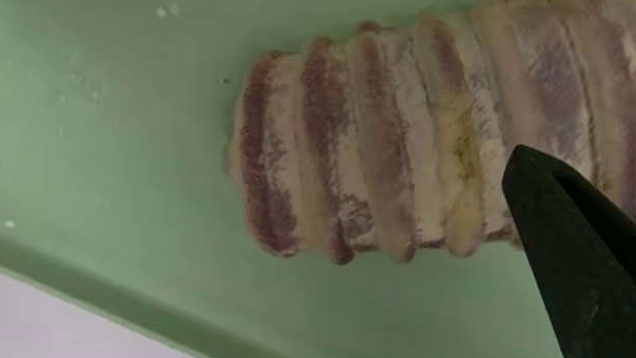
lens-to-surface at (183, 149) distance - 8.4 inches
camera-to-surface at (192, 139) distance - 8.4 inches
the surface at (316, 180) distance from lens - 6.8 inches
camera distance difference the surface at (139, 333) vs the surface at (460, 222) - 2.0 inches
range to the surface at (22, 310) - 9.0 inches
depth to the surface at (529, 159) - 4.7 inches
